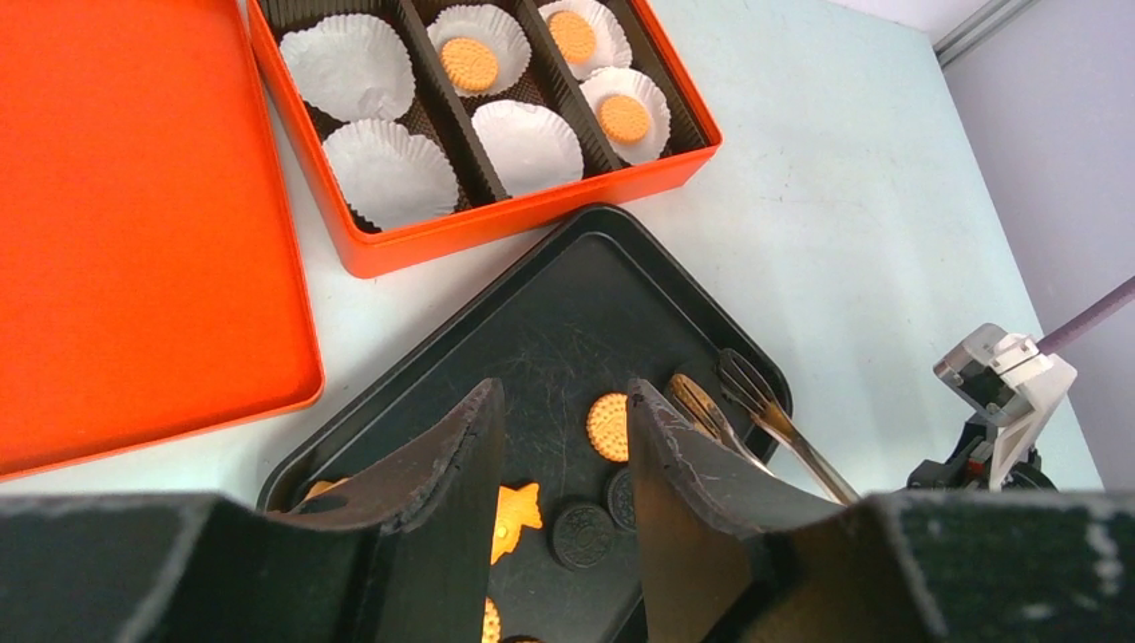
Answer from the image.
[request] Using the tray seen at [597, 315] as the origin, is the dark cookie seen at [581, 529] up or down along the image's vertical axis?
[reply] down
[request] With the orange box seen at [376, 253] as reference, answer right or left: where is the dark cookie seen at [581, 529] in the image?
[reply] right
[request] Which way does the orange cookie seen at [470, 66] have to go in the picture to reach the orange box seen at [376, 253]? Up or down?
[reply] down
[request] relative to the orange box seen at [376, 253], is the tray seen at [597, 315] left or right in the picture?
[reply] right
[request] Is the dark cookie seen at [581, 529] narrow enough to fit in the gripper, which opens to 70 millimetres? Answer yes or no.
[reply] yes
